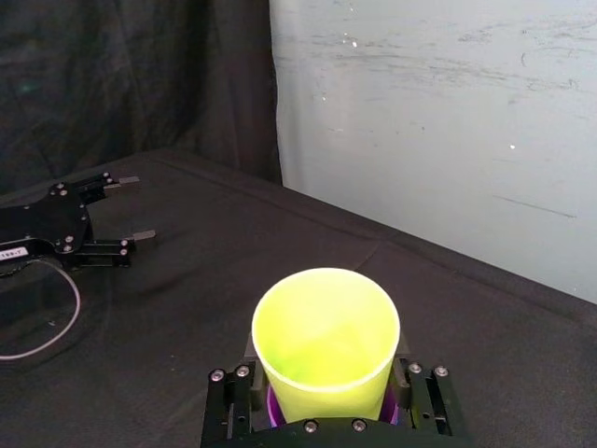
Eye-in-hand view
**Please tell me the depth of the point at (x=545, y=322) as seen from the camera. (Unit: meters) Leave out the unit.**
0.326

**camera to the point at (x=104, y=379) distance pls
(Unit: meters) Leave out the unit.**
0.304

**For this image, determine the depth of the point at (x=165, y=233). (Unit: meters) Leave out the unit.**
0.499

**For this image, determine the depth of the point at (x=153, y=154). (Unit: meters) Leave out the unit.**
0.775

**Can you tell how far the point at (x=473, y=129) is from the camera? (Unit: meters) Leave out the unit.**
0.607

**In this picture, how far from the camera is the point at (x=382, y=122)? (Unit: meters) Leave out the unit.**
0.728

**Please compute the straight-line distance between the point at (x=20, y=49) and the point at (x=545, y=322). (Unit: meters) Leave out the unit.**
0.810

